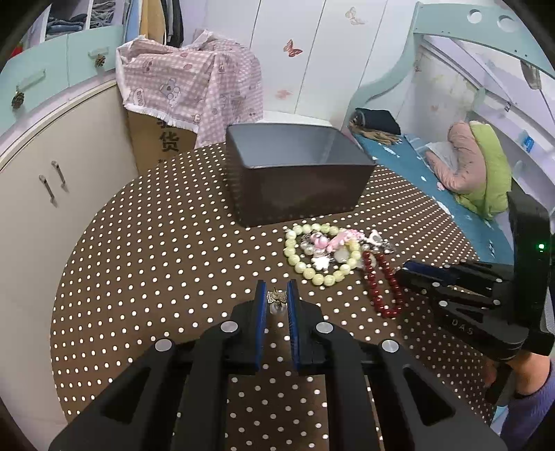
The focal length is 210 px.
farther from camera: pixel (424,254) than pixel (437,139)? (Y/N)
N

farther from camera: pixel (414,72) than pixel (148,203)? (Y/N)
Y

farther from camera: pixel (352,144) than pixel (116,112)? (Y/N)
N

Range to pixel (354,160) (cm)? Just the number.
20.0

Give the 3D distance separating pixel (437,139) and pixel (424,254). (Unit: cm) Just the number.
193.0

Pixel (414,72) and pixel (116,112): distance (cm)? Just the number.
189.8

